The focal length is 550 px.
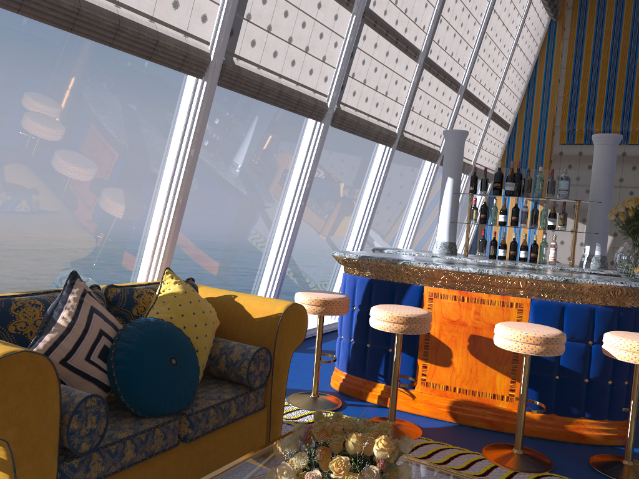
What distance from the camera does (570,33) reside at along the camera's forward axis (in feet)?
30.7

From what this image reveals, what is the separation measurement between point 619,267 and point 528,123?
6866 mm

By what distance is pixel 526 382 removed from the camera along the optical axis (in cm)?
319

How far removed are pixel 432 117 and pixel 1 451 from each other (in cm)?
612

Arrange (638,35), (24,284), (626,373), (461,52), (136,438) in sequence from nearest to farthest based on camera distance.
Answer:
(136,438) → (626,373) → (461,52) → (638,35) → (24,284)

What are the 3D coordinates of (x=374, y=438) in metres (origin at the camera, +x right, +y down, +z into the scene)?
(0.13, 0.60, 1.70)

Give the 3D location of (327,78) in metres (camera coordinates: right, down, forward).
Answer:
(-0.03, -1.45, 4.79)

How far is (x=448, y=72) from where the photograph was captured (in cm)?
685

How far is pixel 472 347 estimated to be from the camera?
3.72 metres

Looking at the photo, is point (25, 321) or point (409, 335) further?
point (409, 335)

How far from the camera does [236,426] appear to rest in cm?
271

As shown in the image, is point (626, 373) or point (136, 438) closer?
point (136, 438)

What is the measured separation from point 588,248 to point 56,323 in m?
4.12

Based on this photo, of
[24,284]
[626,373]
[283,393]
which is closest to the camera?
[283,393]

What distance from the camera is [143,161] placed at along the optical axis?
2276 centimetres

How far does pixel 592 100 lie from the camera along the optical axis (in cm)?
921

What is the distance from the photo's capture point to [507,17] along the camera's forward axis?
25.9 feet

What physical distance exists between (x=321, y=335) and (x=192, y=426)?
157cm

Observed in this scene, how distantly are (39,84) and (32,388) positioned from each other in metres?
22.5

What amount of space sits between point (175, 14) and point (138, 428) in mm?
2368

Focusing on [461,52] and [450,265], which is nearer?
[450,265]

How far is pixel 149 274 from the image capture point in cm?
390

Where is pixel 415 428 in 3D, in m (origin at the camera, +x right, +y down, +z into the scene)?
(0.54, 1.17, 3.56)
